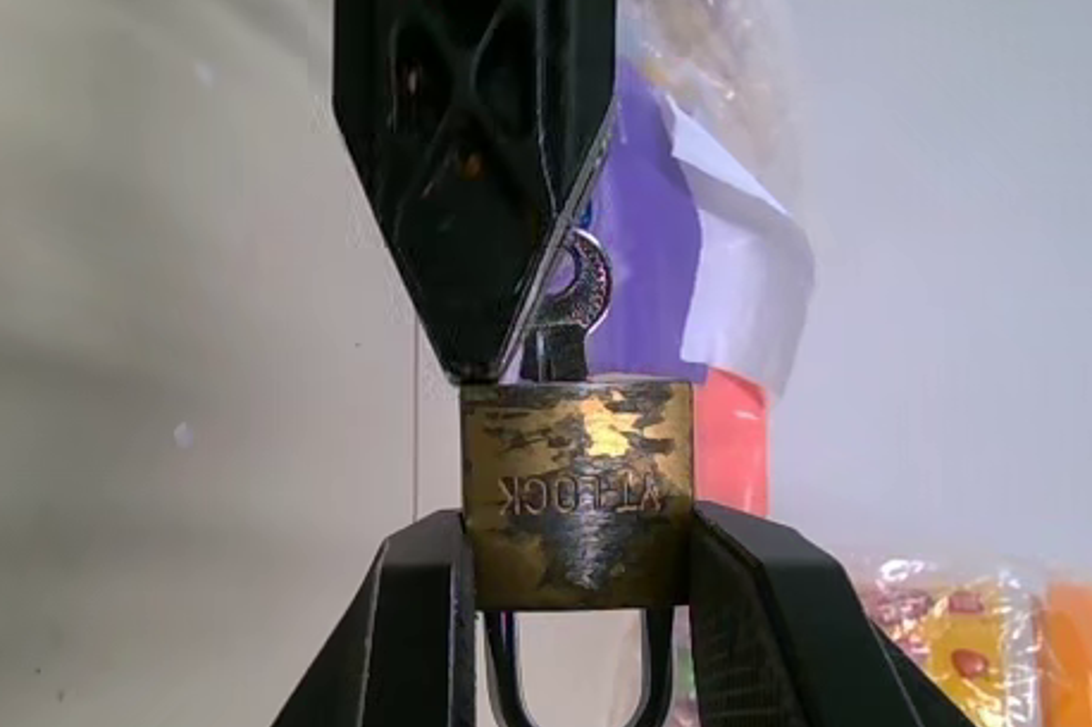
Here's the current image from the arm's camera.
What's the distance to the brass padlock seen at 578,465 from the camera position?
9 cm
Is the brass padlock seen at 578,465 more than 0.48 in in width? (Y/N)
Y
